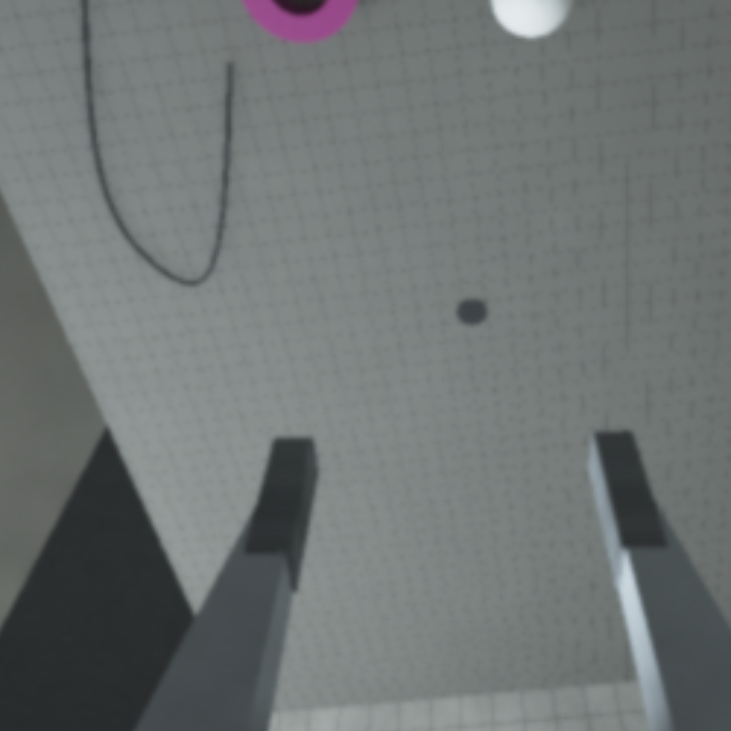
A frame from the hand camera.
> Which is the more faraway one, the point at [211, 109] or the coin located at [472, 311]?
coin located at [472, 311]
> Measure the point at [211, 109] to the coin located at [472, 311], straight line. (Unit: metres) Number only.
0.200
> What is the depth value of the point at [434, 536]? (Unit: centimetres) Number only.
62.0
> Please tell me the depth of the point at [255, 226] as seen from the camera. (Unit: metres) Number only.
0.451
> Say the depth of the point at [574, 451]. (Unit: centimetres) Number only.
55.3
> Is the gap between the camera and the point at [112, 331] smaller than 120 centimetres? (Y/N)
Y
